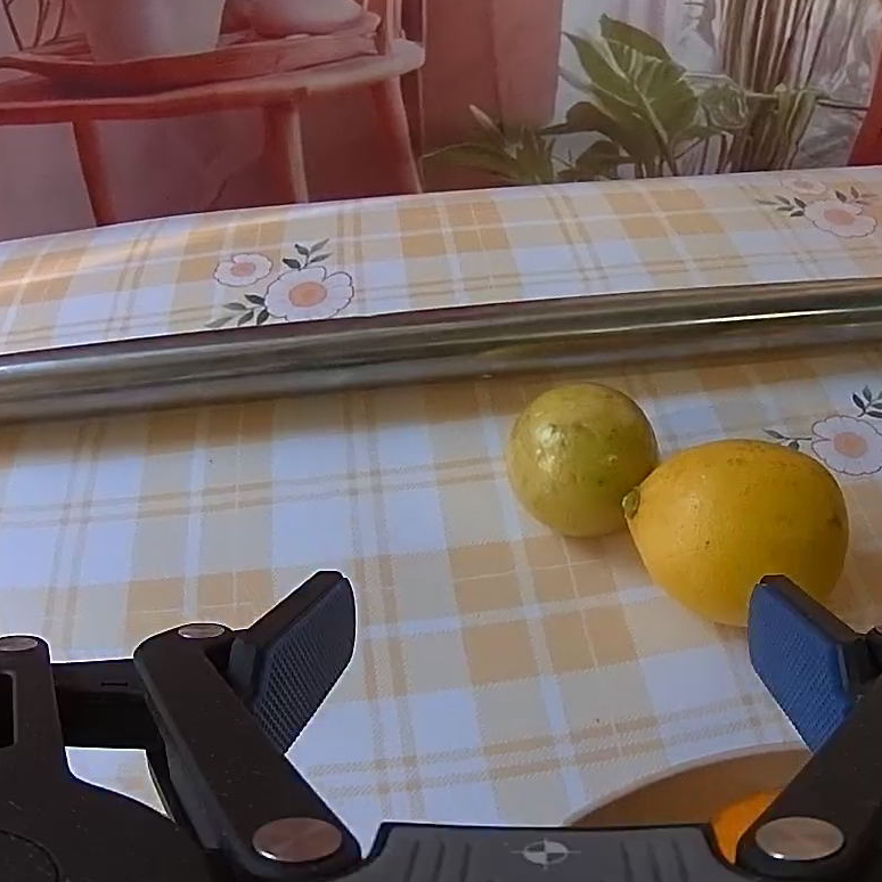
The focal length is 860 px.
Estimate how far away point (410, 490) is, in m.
0.28
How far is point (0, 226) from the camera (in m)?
0.68
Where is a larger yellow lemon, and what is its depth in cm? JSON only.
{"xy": [738, 525], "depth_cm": 22.1}
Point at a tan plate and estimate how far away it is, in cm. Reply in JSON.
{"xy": [654, 794], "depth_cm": 18.4}
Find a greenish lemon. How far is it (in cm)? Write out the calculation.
Position in the image: (579, 456)
Edges: (542, 525), (614, 388)
Apparent size = sqrt((614 - 542)**2 + (525 - 388)**2) = 155 px
Real size ~ 4.7 cm
Distance from the camera = focal length * real size / apparent size = 860 * 4.7 / 155 = 26.1 cm
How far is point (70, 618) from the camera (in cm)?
23.4
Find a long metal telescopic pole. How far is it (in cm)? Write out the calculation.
Position in the image: (565, 333)
Edges: (522, 301), (528, 370)
Apparent size = sqrt((528 - 522)**2 + (370 - 301)**2) = 69 px
Real size ~ 2.5 cm
Distance from the camera = focal length * real size / apparent size = 860 * 2.5 / 69 = 31.2 cm
